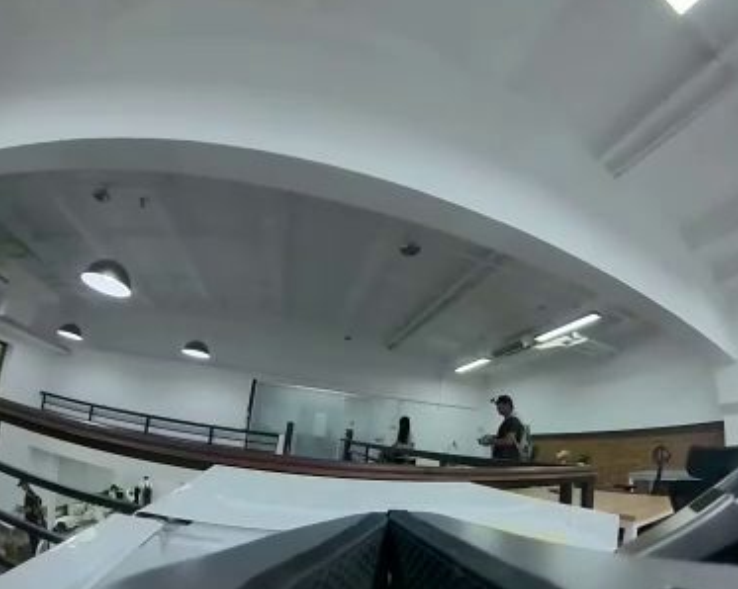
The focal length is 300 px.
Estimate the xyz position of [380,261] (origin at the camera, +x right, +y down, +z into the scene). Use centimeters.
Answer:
(14.8, -41.6, 382.3)

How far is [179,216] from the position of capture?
324.4cm

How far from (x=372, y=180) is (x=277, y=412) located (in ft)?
15.665

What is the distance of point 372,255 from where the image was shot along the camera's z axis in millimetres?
3744

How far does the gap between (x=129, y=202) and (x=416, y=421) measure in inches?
214.98

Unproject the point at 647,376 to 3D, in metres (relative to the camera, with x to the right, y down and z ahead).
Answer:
(4.241, 1.027, 3.381)

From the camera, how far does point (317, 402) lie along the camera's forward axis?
5.206 metres

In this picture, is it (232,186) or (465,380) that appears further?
(465,380)

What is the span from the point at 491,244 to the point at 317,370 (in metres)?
4.360

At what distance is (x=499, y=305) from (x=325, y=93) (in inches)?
142.61

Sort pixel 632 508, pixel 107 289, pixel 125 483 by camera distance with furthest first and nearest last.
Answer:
pixel 125 483
pixel 107 289
pixel 632 508

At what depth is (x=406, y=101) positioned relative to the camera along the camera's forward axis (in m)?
1.735

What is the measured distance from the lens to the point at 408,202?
144.9 centimetres

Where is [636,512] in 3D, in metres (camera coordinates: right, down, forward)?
(1.412, 1.056, 0.943)

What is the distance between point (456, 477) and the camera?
2.929ft

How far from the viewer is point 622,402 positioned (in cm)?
355.7

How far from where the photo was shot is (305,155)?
1.302 m

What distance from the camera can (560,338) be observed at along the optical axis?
409.6 centimetres

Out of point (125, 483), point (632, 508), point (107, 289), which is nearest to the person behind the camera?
point (632, 508)

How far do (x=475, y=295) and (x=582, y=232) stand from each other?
2.419 m

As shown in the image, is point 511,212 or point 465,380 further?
point 465,380

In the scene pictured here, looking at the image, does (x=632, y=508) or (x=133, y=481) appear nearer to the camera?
(x=632, y=508)

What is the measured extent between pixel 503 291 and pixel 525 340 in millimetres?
1186
